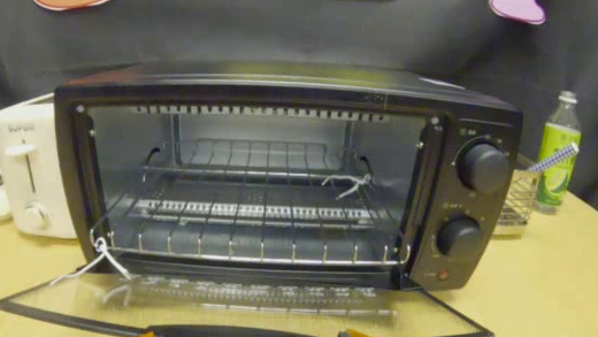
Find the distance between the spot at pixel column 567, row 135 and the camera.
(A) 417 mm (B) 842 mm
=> (A)
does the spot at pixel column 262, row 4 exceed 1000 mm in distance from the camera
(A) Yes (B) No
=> (B)
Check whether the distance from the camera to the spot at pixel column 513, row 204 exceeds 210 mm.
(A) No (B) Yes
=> (B)
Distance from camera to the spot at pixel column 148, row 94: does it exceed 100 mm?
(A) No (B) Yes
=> (B)
